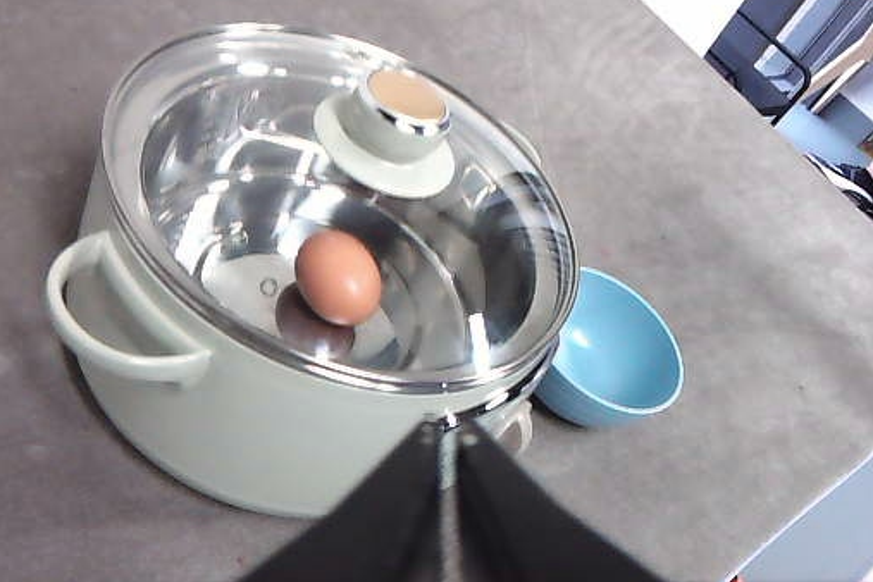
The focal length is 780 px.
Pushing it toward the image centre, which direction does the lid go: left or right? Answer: Right.
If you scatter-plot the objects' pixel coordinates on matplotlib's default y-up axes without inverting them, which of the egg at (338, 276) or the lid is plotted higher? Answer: The egg.
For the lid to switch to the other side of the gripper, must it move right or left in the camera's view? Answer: Right.
